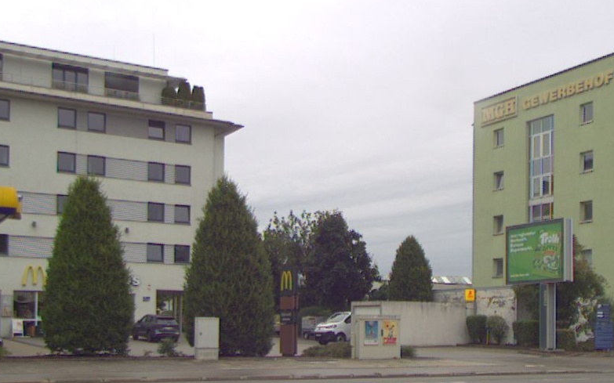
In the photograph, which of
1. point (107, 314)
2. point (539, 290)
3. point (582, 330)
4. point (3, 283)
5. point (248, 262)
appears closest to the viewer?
point (107, 314)

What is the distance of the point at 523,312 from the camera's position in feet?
135

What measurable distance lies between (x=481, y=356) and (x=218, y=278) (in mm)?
10202

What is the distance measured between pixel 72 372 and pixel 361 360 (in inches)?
395

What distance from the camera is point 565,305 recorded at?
37903 millimetres

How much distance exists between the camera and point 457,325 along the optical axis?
4319 cm

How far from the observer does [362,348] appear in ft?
93.1

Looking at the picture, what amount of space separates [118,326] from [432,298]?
2204cm

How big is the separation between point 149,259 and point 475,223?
26.9m

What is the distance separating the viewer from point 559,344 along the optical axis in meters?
35.4

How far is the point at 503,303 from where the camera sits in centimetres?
4165

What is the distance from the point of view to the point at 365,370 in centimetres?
2295

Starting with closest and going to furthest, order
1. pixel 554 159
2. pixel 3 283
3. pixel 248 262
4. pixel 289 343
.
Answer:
1. pixel 248 262
2. pixel 289 343
3. pixel 3 283
4. pixel 554 159

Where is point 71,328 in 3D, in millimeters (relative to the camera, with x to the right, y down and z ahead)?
(-7455, 4172, 24001)

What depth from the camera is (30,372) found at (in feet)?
60.2

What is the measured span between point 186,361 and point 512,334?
76.9 ft

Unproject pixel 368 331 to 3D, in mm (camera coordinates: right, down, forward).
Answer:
(2270, 5061, 28558)

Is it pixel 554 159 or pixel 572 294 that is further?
pixel 554 159

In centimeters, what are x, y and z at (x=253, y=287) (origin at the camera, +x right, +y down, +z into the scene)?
(-189, 324, 2686)

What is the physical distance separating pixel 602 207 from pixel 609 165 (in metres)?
2.72

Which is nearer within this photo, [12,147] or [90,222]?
[90,222]

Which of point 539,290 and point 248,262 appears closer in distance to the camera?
point 248,262

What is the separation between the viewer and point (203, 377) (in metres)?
18.8
